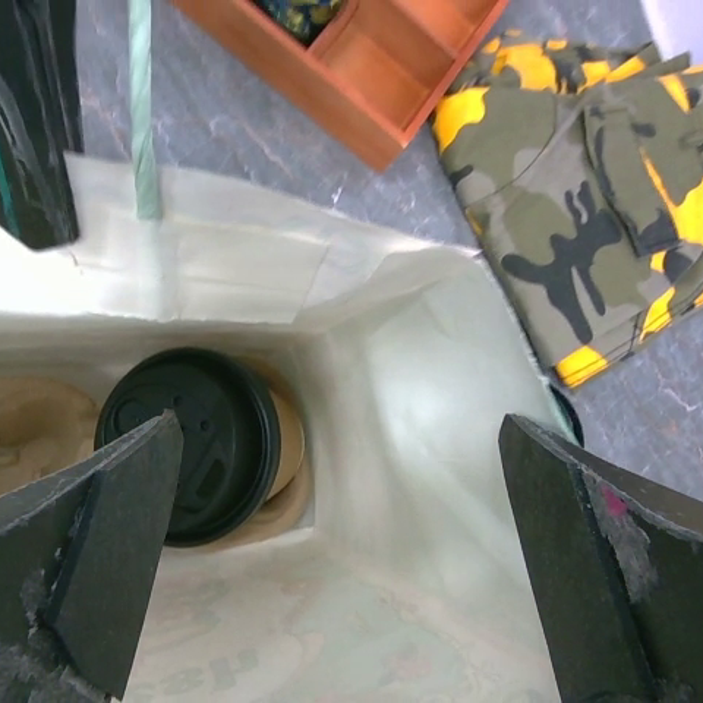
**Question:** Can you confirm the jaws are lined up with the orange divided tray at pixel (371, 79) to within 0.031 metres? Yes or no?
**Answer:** no

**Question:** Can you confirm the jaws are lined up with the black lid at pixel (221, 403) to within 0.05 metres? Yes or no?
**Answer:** no

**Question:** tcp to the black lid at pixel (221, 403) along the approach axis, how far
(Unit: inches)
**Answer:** Around 2.4 inches to go.

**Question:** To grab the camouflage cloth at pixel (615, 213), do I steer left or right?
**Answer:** Easy: right.

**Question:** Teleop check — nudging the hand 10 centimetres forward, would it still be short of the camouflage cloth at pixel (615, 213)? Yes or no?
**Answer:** yes

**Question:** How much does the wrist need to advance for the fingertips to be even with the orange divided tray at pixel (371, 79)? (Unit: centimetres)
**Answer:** Roughly 36.7 centimetres ahead of the tips.

